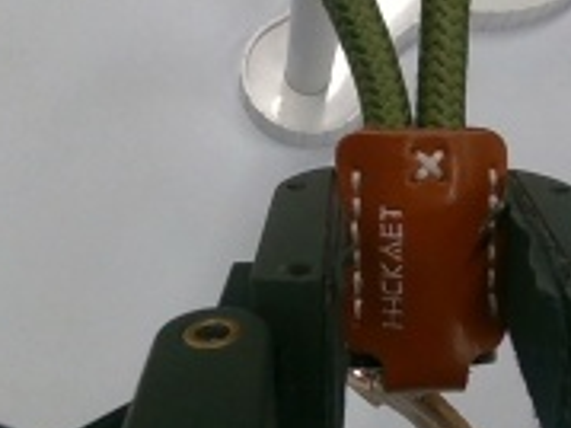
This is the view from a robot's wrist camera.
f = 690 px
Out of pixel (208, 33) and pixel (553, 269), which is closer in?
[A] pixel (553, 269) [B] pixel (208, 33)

A

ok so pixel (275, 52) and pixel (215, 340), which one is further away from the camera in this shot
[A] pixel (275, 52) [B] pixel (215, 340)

A

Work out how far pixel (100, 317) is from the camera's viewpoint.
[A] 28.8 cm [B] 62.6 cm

A

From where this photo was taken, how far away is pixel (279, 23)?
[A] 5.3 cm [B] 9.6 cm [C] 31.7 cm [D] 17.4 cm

C

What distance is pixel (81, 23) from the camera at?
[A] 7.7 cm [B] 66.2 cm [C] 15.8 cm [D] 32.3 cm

D

